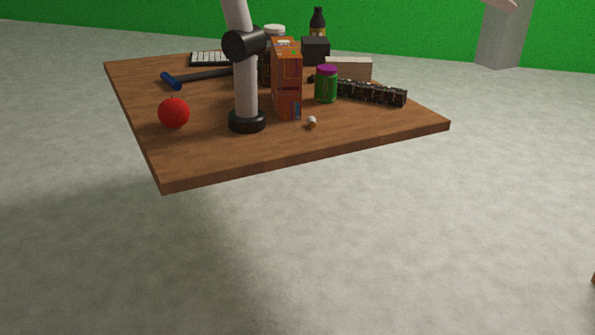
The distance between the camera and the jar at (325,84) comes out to 1.21 m.
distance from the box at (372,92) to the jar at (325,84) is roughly 0.13 m
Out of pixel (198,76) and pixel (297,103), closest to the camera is pixel (297,103).
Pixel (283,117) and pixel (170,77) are 0.41 m apart.
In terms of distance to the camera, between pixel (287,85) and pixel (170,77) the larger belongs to pixel (170,77).
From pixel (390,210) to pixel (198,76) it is 0.96 m.
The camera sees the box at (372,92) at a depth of 1.25 m.
